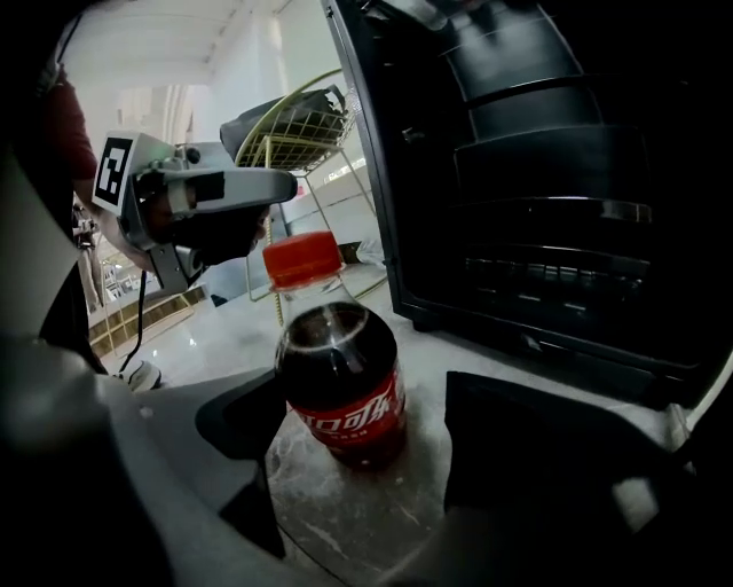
Weighing the surface at (259,159) against the surface at (306,325) for camera distance, the nearer is the surface at (306,325).
distance from the surface at (300,155) to the surface at (331,132) is roughly 4.7 inches
In this image, the surface at (223,279) is behind the surface at (300,155) by roughly 11.2 inches.
The depth of the surface at (331,132) is 15.1 inches.
